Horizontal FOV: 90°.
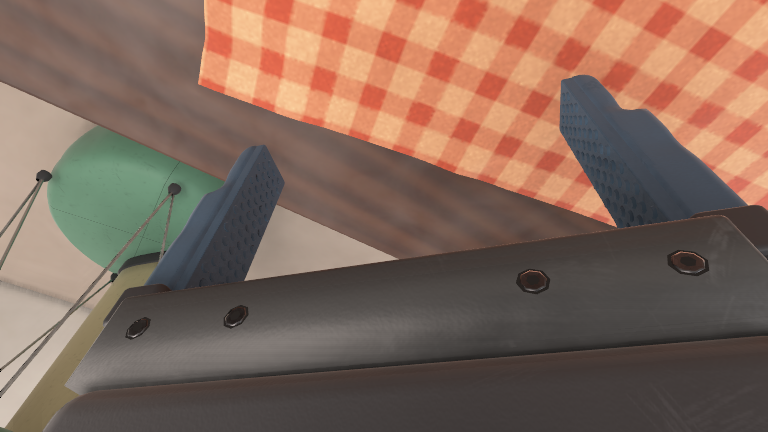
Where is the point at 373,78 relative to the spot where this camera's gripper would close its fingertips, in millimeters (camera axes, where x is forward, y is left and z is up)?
(52, 14, 41)

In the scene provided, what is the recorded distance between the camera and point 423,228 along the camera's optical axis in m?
0.271

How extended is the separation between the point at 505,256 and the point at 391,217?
203mm

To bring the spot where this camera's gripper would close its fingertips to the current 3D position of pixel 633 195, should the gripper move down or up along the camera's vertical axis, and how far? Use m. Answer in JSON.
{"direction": "down", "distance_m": 0.026}

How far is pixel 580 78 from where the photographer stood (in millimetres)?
127

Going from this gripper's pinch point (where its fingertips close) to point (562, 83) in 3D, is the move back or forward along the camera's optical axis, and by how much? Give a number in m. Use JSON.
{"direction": "back", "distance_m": 0.019}

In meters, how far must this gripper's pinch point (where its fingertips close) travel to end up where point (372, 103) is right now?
0.070

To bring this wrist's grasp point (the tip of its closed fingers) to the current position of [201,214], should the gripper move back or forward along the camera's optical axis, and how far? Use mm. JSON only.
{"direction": "back", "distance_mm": 26}

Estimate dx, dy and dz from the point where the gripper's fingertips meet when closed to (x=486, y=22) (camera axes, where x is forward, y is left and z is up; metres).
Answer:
(0.032, -0.039, 0.060)

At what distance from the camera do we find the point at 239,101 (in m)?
0.215

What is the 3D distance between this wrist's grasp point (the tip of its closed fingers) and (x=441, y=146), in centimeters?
8.1

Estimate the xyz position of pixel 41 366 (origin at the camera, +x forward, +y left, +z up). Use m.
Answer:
(1.483, 1.314, -0.577)

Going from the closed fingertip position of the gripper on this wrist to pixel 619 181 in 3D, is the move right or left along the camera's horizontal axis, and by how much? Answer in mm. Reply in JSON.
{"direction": "right", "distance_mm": 50}

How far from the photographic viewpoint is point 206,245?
0.364 ft

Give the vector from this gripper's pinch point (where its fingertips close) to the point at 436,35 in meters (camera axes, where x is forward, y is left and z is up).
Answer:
(0.037, -0.016, 0.056)

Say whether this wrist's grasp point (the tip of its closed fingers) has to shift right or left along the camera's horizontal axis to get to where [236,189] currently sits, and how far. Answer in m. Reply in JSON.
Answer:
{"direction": "left", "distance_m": 0.059}

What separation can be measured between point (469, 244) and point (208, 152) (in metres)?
0.184

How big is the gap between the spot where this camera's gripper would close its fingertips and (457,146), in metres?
0.084

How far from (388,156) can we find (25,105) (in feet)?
4.286

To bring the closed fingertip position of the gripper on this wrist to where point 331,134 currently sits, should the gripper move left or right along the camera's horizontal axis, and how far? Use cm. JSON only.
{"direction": "left", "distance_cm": 4.0}
